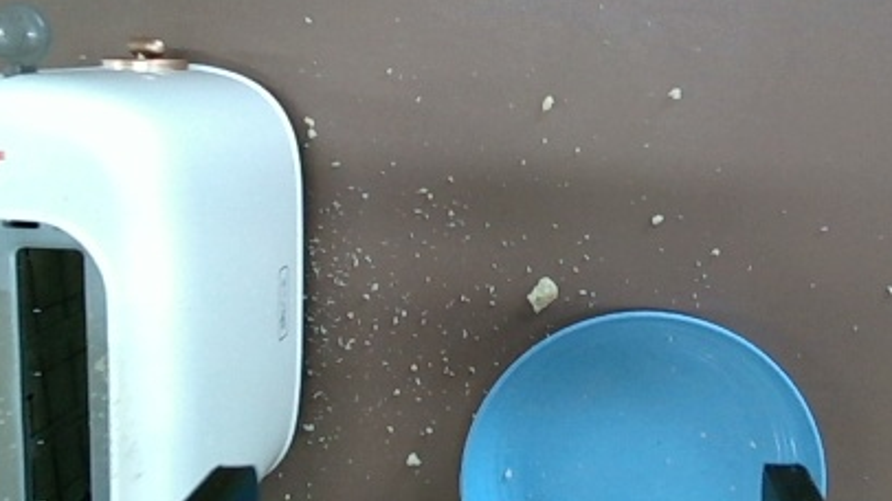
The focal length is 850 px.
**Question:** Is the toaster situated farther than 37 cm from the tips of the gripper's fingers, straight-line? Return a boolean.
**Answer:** False

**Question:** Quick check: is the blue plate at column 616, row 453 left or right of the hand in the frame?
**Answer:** Right

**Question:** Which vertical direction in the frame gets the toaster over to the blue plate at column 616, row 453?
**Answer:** Down

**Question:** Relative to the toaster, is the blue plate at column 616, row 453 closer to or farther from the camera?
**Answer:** Farther

